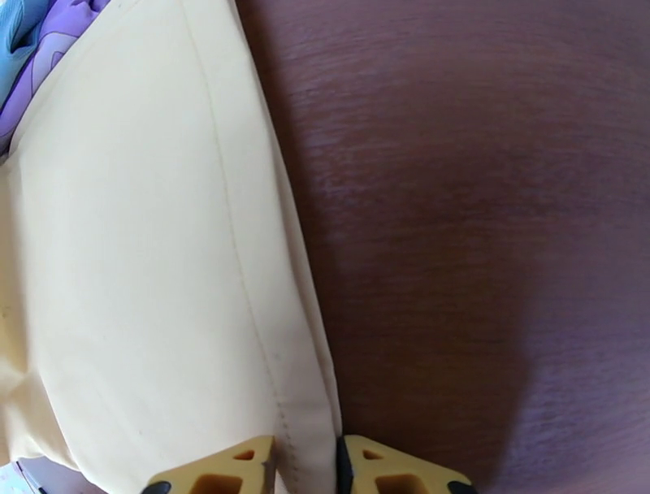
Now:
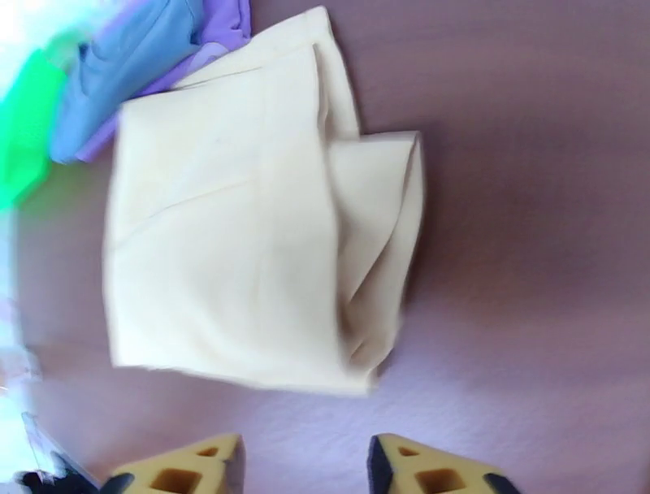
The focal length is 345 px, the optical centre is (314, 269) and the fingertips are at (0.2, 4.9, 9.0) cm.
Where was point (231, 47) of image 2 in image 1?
[76, 31]
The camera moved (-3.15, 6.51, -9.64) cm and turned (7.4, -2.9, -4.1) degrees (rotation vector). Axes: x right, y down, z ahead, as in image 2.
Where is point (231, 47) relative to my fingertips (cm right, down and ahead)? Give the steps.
In image 1: (76, 31)
Lens distortion: too large to triangulate
Estimated depth ≈ 21.0 cm
Right of the camera ≈ -6.2 cm
Down from the camera ≈ -16.8 cm
Offset = (right, down, depth) - fingertips = (-6.2, -16.8, 21.0) - (0.2, 4.9, 9.0) = (-6.4, -21.7, 12.0) cm
Would the fingertips close on that exact spot? no
